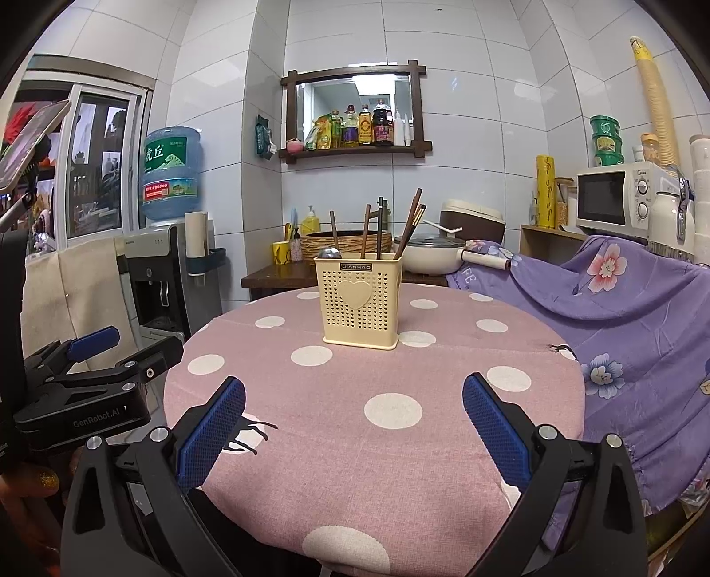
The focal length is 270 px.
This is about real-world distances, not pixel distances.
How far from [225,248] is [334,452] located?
39.36 inches

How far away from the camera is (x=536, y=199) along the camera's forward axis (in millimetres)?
1112

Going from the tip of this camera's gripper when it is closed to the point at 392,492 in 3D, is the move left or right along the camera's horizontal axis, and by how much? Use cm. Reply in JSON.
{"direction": "right", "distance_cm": 3.3}

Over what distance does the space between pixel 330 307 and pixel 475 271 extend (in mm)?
638

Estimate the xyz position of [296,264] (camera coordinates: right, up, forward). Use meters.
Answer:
(-0.274, 0.163, 1.256)

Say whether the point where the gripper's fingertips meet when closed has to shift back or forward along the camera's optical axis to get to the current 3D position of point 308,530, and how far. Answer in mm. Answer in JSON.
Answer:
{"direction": "forward", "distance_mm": 29}

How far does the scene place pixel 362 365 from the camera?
1.367ft

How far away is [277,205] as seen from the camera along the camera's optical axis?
132.2cm

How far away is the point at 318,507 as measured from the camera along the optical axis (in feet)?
0.596

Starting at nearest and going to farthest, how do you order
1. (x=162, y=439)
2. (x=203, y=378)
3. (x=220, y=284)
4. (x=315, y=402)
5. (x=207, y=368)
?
(x=162, y=439) < (x=315, y=402) < (x=203, y=378) < (x=207, y=368) < (x=220, y=284)

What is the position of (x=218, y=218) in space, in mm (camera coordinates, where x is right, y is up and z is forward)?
(-587, 347, 1036)

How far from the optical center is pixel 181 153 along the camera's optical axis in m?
0.790

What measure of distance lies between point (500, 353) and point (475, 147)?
1.192 m

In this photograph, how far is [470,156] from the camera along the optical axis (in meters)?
1.163

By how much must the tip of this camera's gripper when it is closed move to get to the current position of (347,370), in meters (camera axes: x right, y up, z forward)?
(-0.012, -0.072, 0.274)

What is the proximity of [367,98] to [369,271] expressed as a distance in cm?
125.6

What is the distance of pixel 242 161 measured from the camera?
95.7 cm

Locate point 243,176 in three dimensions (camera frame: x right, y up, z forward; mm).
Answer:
(-465, 510, 986)

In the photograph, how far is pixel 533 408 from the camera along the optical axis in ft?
0.903

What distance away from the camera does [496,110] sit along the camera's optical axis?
1045mm

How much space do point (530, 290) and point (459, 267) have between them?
28.1 cm

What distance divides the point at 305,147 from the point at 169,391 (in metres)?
1.252

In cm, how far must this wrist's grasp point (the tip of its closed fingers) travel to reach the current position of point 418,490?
16.0

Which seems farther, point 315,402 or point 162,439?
point 315,402

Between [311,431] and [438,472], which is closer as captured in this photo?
[438,472]

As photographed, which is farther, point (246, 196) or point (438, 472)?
point (246, 196)

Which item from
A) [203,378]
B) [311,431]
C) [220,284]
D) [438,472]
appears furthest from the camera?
[220,284]
